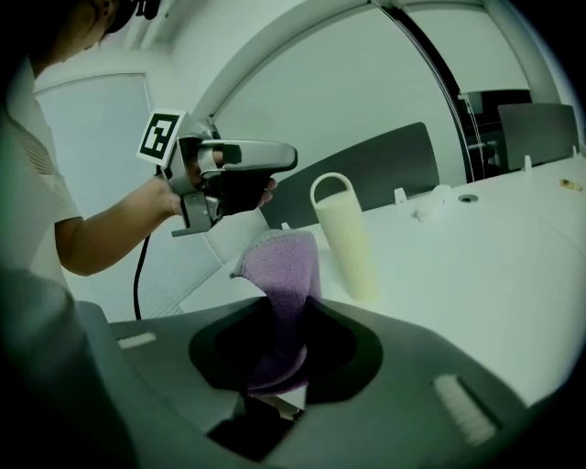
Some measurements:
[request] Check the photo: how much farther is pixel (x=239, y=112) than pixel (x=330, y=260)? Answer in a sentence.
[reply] Pixel (x=239, y=112) is farther from the camera than pixel (x=330, y=260) by 33.0cm.
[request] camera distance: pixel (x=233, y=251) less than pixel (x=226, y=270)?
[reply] No
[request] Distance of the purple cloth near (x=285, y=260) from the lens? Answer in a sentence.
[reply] The estimated depth of the purple cloth near (x=285, y=260) from the camera is 9.6cm.
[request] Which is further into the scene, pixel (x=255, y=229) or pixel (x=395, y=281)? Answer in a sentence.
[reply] Looking at pixel (x=255, y=229) and pixel (x=395, y=281), the one further back is pixel (x=255, y=229).
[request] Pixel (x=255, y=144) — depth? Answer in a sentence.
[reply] Pixel (x=255, y=144) has a depth from the camera of 12.1cm.
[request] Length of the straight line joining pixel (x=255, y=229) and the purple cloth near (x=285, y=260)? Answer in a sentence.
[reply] The distance separating pixel (x=255, y=229) and the purple cloth near (x=285, y=260) is roughly 97.4cm.
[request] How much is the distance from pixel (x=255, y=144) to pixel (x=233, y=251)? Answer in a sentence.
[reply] The distance from pixel (x=255, y=144) to pixel (x=233, y=251) is 84.1cm.
